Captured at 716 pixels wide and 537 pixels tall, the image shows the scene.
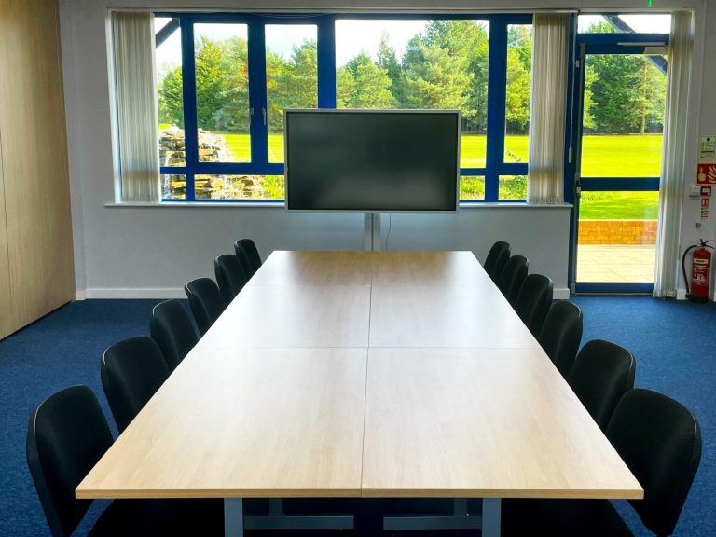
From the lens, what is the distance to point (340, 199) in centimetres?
719

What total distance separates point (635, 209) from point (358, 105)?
301 cm

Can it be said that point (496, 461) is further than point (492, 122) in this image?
No

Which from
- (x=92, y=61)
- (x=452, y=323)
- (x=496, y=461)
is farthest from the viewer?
(x=92, y=61)

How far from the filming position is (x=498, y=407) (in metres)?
2.52

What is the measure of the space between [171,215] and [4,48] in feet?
7.18

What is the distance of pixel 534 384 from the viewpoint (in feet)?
9.03

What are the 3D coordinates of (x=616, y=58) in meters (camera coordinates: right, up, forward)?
(2.58, 2.09, 7.55)

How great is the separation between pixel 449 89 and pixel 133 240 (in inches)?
139

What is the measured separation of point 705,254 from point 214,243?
4854mm

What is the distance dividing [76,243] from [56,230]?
1.48 ft

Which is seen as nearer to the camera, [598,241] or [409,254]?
[409,254]

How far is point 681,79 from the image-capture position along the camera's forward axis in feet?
24.1

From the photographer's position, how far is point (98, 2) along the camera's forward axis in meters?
7.22

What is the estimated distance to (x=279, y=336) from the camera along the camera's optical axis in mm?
3420

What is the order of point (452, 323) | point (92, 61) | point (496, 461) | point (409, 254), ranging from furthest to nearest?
point (92, 61)
point (409, 254)
point (452, 323)
point (496, 461)

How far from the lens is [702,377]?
17.1ft

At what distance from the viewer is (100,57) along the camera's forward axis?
7312 millimetres

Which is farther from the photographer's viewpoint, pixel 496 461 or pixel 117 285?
pixel 117 285

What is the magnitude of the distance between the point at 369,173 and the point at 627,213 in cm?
273

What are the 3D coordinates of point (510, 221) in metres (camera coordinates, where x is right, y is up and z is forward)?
(1.52, 0.47, 7.57)

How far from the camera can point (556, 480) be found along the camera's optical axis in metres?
2.00

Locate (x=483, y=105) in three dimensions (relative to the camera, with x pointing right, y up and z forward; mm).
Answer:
(1262, 1637, 7621)
